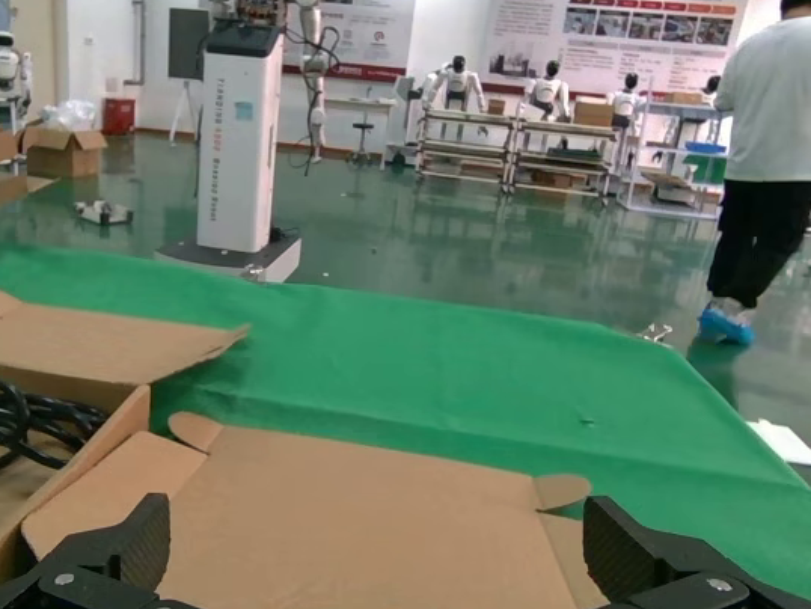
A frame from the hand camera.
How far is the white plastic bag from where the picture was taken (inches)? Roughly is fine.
228
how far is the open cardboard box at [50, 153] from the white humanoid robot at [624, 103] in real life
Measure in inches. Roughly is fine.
228
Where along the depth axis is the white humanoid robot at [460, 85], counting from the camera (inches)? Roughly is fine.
256
